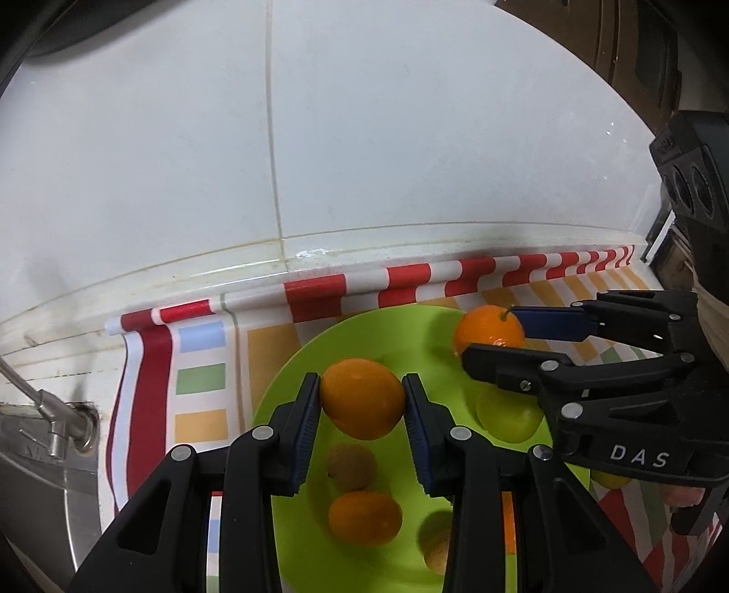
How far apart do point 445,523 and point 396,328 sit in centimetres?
13.4

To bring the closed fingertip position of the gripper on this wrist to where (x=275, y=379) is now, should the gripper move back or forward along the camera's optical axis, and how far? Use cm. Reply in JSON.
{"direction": "forward", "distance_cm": 2.7}

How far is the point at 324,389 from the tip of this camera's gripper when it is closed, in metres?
0.03

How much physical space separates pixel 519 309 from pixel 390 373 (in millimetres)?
91

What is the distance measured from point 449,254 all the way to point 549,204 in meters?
0.14

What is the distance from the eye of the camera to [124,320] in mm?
156

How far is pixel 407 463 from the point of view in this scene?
0.472ft

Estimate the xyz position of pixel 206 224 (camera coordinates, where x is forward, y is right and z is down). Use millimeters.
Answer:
(157, -101, -56)

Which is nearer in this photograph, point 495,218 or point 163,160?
point 163,160

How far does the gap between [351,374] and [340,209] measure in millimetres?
121

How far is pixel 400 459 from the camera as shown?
145 millimetres

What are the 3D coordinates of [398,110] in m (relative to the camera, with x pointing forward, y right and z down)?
(0.137, 0.022, -0.120)

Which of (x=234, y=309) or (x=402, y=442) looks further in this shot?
(x=234, y=309)

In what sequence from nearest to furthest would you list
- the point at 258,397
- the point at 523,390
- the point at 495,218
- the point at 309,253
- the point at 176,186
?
the point at 523,390 < the point at 176,186 < the point at 258,397 < the point at 309,253 < the point at 495,218

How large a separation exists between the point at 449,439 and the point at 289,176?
0.523 feet

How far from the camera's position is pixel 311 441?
3.51 inches

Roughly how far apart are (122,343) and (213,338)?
0.10 meters

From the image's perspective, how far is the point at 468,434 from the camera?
2.89 inches

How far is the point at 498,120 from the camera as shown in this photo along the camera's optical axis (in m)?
0.15

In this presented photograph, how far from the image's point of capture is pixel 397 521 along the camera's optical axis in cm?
10.4

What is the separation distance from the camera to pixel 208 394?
0.549 feet

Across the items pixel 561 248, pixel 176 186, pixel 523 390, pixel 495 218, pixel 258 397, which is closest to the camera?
pixel 523 390

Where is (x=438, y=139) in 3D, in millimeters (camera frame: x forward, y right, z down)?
(157, 51, -114)

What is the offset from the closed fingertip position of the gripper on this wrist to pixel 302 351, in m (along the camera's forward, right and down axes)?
(0.042, -0.037, -0.008)

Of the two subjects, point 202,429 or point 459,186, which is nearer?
point 202,429

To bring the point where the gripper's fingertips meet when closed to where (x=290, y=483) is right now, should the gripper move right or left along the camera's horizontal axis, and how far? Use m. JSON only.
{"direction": "left", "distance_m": 0.019}

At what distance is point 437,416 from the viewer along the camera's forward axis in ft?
0.28
